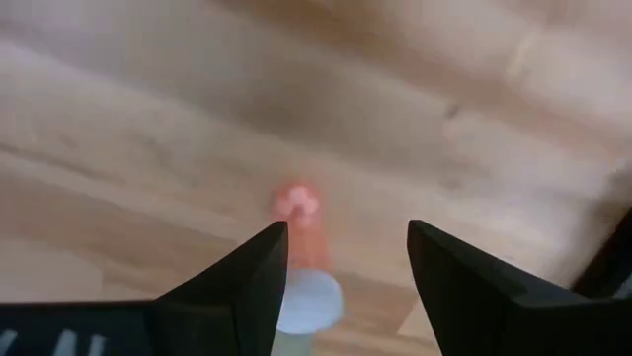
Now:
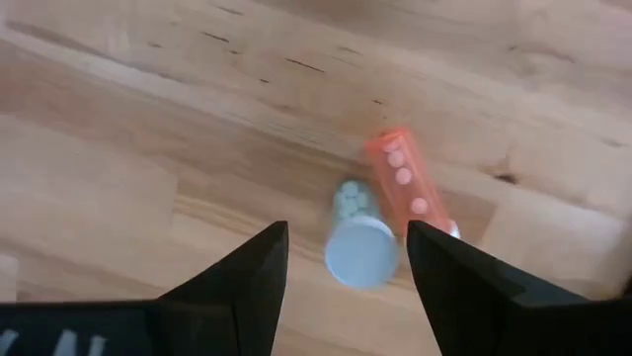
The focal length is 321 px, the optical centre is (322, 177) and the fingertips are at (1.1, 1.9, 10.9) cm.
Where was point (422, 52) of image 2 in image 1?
[351, 163]
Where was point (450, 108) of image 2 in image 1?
[376, 212]
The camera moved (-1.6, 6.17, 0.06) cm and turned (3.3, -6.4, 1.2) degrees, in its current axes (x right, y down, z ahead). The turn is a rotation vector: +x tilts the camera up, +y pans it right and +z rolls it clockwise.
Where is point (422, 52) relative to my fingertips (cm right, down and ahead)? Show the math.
In image 1: (351, 163)
Lens distortion: small
Corrected for the turn = (351, 163) rotated by (-3.3, 6.4, -1.2) degrees = (388, 180)
Shift in y = 180 - 52 = 128 px
Pixels from centre = 180 - 177 = 3 px
Depth = (focal length * move down - pixels from centre * move ahead) / shift = (321 * 6.17 - 3 * 0.06) / 128 = (1980.57 - 0.18) / 128 = 1980.39 / 128 = 15.5 cm
Right of the camera = (x - centre x) * depth / focal length = (422 - 322) * 15.5 / 321 = 4.8 cm
Down from the camera = (y - centre y) * depth / focal length = (52 - 177) * 15.5 / 321 = -6.0 cm
From the fingertips = (right, down, depth) - fingertips = (4.8, -6.0, 15.5) - (1.1, 1.9, 10.9) = (3.7, -7.9, 4.6) cm
Is that point where the fingertips would close? no
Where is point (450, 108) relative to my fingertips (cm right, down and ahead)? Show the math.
In image 1: (376, 212)
Lens distortion: small
Corrected for the turn = (376, 212) rotated by (-3.3, 6.4, -1.2) degrees = (415, 230)
Shift in y = 230 - 108 = 122 px
Pixels from centre = 230 - 177 = 53 px
Depth = (focal length * move down - pixels from centre * move ahead) / shift = (321 * 6.17 - 53 * 0.06) / 122 = (1980.57 - 3.18) / 122 = 1977.39 / 122 = 16.2 cm
Right of the camera = (x - centre x) * depth / focal length = (450 - 322) * 16.2 / 321 = 6.5 cm
Down from the camera = (y - centre y) * depth / focal length = (108 - 177) * 16.2 / 321 = -3.5 cm
From the fingertips = (right, down, depth) - fingertips = (6.5, -3.5, 16.2) - (1.1, 1.9, 10.9) = (5.4, -5.4, 5.3) cm
Is that point where the fingertips would close? no
